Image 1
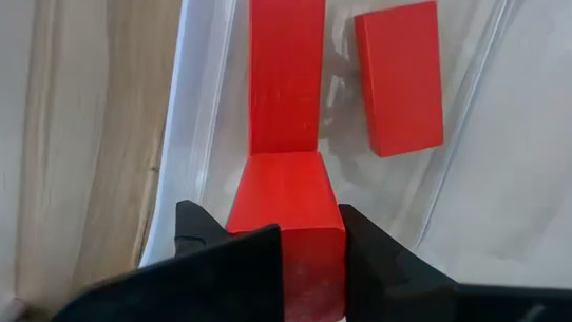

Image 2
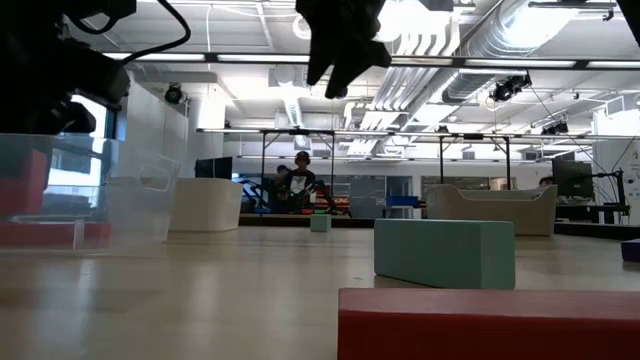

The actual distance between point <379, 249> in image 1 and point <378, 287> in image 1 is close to 13 mm.
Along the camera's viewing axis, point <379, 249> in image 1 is 74 mm out.
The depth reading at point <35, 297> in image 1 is 175 mm.
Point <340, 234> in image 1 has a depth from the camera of 85 mm.
